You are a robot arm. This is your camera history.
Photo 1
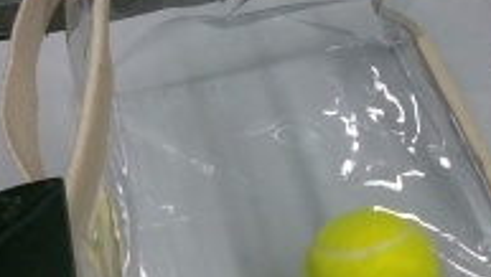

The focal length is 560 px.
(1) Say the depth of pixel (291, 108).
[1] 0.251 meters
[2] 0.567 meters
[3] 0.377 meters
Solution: [3]
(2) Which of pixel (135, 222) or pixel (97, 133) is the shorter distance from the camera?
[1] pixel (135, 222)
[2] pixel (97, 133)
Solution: [2]
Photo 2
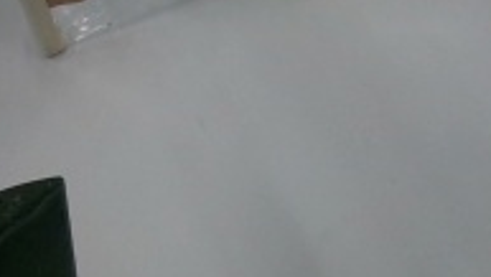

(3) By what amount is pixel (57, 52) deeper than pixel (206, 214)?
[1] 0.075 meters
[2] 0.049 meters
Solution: [2]
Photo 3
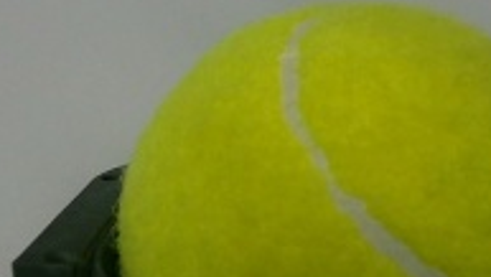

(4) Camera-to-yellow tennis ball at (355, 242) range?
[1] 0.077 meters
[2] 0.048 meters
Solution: [2]
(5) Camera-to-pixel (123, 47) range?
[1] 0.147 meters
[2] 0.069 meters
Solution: [1]
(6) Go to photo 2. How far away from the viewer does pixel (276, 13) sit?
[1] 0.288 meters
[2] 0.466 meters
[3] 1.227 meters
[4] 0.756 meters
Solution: [1]
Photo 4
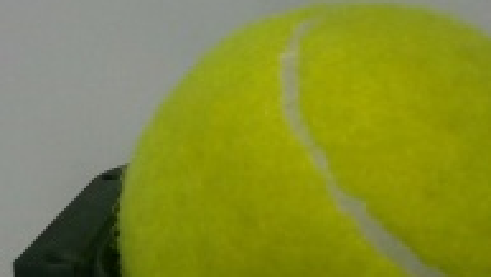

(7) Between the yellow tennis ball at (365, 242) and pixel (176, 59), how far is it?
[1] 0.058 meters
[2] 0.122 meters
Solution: [2]
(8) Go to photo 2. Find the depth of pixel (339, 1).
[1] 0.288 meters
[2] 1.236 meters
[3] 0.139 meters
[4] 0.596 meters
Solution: [1]
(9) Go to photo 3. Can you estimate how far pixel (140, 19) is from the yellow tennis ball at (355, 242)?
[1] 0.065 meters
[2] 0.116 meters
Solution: [2]
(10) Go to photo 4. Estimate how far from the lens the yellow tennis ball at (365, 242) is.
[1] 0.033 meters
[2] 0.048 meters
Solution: [2]
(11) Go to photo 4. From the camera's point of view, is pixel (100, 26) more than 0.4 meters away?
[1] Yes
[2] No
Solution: [2]
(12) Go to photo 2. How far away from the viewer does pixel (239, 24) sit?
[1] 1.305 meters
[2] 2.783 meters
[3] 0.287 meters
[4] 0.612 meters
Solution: [3]
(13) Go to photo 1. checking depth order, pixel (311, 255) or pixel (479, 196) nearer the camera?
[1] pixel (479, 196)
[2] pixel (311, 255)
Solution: [2]
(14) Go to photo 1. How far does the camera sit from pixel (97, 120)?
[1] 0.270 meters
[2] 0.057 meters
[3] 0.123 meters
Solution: [3]
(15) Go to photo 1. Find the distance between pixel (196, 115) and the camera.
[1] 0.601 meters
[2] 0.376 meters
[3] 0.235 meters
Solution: [2]
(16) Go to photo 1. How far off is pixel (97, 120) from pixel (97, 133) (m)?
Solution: 0.004 meters
